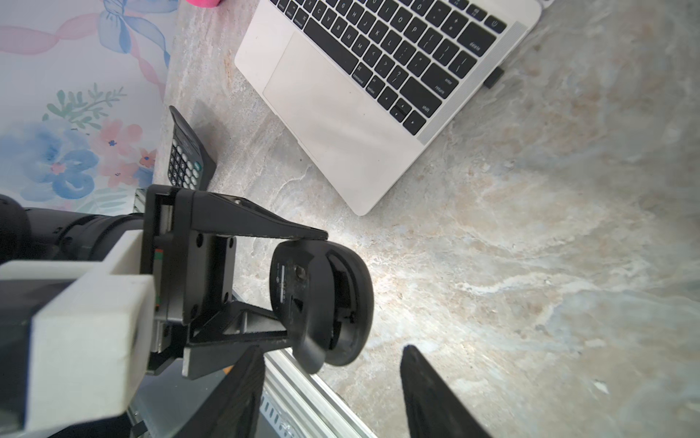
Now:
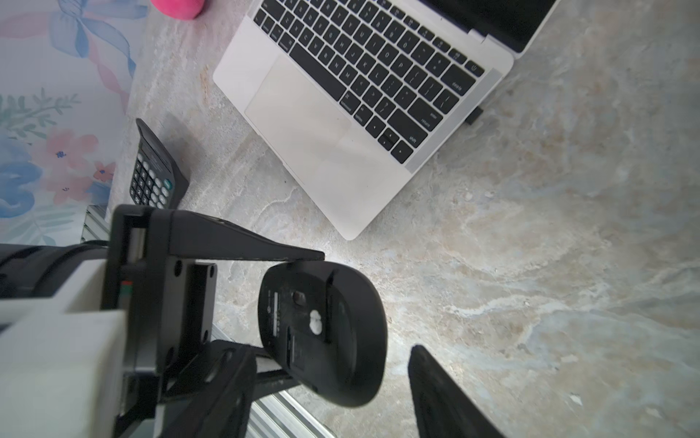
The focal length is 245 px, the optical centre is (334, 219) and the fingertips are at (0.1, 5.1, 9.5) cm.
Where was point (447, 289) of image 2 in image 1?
[460, 265]
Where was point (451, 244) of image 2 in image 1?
[466, 218]
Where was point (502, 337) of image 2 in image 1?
[518, 317]
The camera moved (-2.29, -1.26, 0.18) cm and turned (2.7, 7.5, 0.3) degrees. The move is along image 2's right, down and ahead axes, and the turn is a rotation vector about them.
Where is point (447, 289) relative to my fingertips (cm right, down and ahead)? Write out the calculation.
Same point in image 1: (460, 265)
Lens distortion: small
Without the rotation = (460, 265) rotated by (-2.7, -7.5, -0.3) degrees = (423, 274)
Parallax in x = 423 − 447 = -24 px
Pixels from centre = 423 − 334 = 89 px
Depth = (focal length × move right − pixels from centre × move ahead) ÷ parallax = (245 × (-2.29) − 89 × 0.18) ÷ (-24) = (-561.05 − 16.02) ÷ (-24) = -577.07 ÷ (-24) = 24.0 cm
Right of the camera ≈ 11.1 cm
Down from the camera ≈ 6.4 cm
From the fingertips = (right, down, depth) − fingertips = (11.1, 6.4, 24.0) − (0.1, 5.1, 9.5) = (11.0, 1.3, 14.5) cm
Between the fingers? no
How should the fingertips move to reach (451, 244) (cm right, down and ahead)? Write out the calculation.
Same point in image 1: (466, 218)
Lens distortion: small
Without the rotation = (466, 218) rotated by (-2.7, -7.5, -0.3) degrees = (427, 229)
Parallax in x = 427 − 451 = -24 px
Pixels from centre = 427 − 334 = 93 px
Depth = (focal length × move right − pixels from centre × move ahead) ÷ parallax = (245 × (-2.29) − 93 × 0.18) ÷ (-24) = (-561.05 − 16.74) ÷ (-24) = -577.79 ÷ (-24) = 24.1 cm
Right of the camera ≈ 11.5 cm
Down from the camera ≈ 2.3 cm
From the fingertips = (right, down, depth) − fingertips = (11.5, 2.3, 24.1) − (0.1, 5.1, 9.5) = (11.4, -2.8, 14.6) cm
Between the fingers? no
